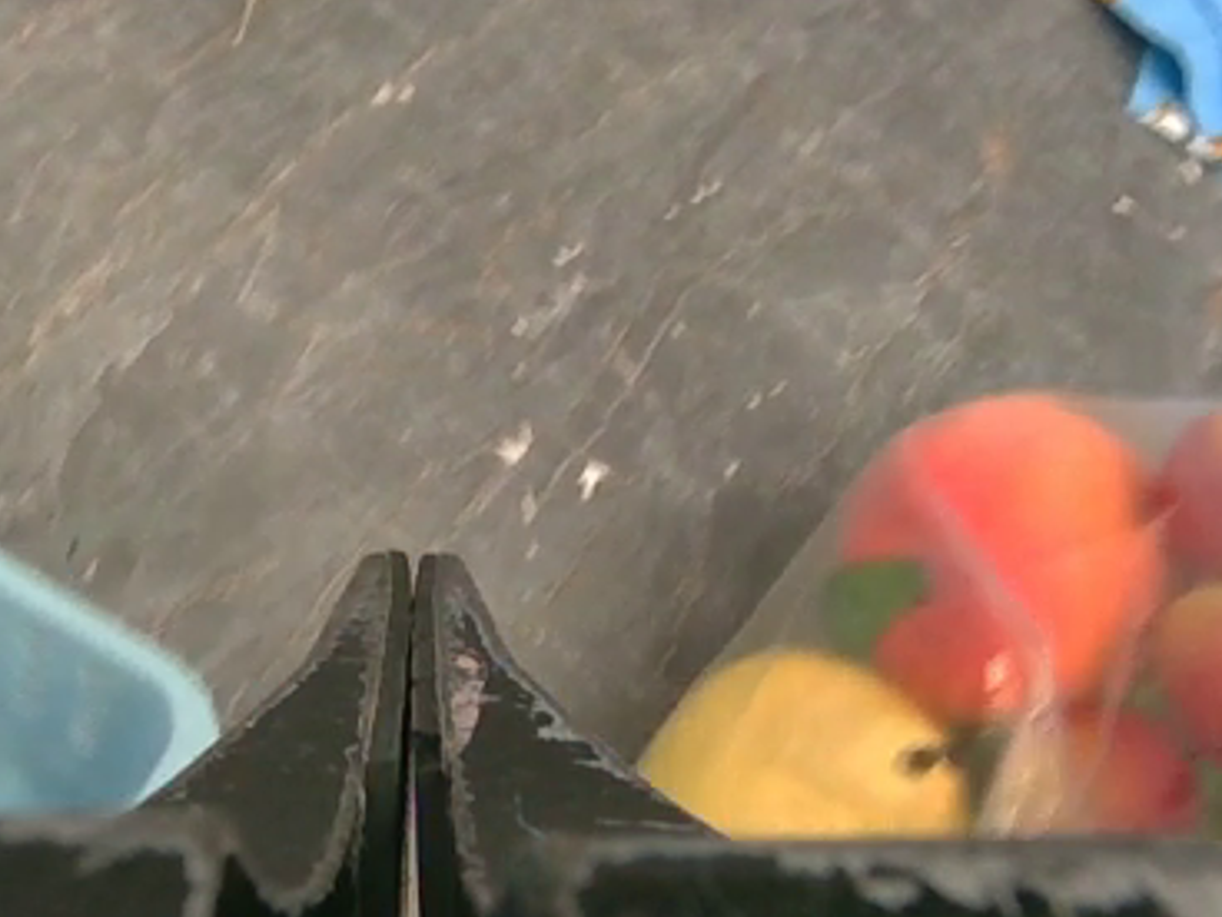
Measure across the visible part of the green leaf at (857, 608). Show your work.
True size ≈ 2.4 cm
Edges: (829, 640), (903, 558)
Size in pixels = √((903 - 829)² + (640 - 558)²) = 110 px
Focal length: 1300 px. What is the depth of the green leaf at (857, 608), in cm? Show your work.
Distance = focal length × true size / size in pixels = 1300 × 2.4 / 110 = 28.4 cm
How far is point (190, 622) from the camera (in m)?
0.33
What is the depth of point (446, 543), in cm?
35.5
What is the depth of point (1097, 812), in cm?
25.9
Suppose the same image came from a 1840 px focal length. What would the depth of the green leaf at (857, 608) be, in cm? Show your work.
Distance = focal length × true size / size in pixels = 1840 × 2.4 / 110 = 40.1 cm
